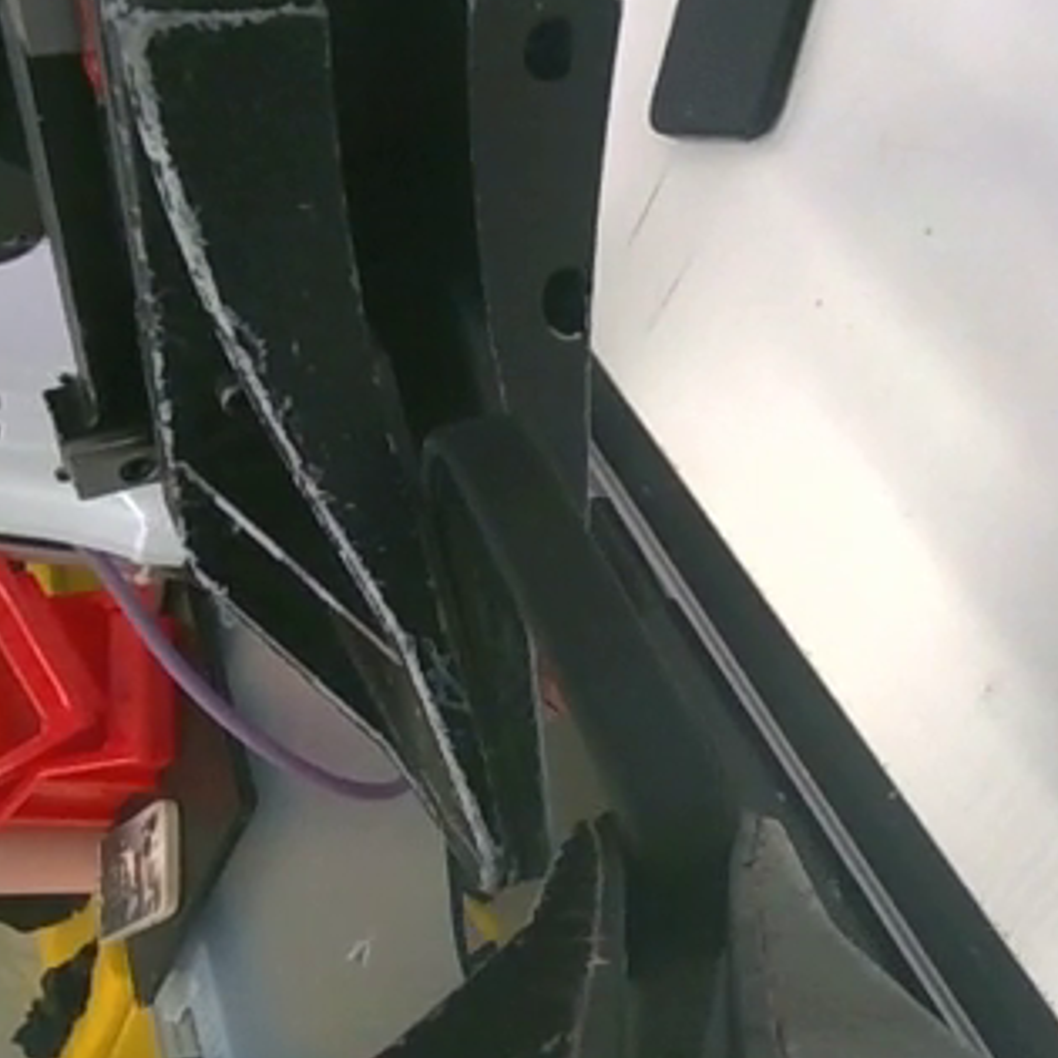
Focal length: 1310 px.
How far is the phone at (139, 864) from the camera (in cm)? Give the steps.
Actual span ≈ 7.9 cm
Edges: (139, 811), (139, 932)
Span in pixels = 932 - 811 = 121 px
Distance from the camera = focal length × actual span / span in pixels = 1310 × 7.9 / 121 = 85.5 cm
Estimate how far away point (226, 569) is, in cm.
20.7
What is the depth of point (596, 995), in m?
0.094
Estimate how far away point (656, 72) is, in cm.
52.4
